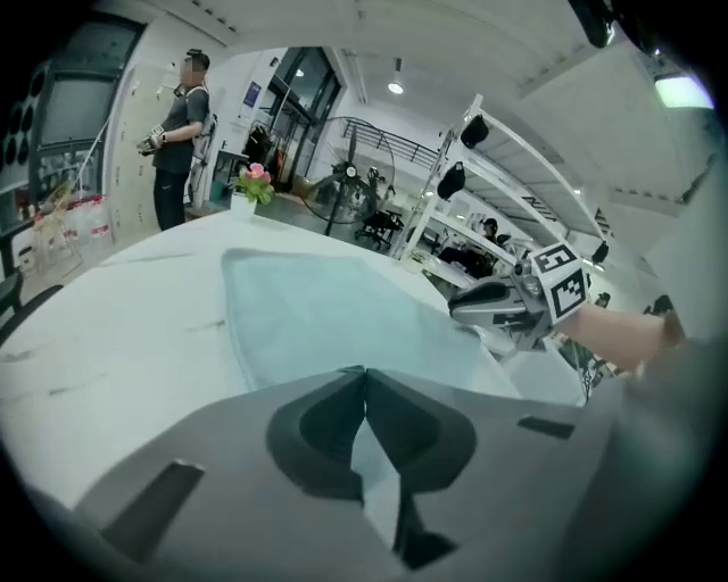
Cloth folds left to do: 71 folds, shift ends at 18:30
So is the point at column 383, row 147 further from the camera than 20 inches, would you say? -> Yes.
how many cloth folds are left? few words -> 71 folds left
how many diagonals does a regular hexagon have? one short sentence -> A regular hexagon has nine diagonals.
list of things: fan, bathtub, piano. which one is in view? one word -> Fan
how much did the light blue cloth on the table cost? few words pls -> Can't tell from the photo
Say the depth of the point at column 240, row 189. Answer in inches. -> About 14.2 inches.
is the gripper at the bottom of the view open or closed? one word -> Closed
Distance to the point at column 468, row 147 exceeds distance to the point at column 297, row 374 by how much, in inches? -> About 27.7 inches.
depth of the flowers at column 256, row 184
Answer in inches. -> About 14.2 inches.
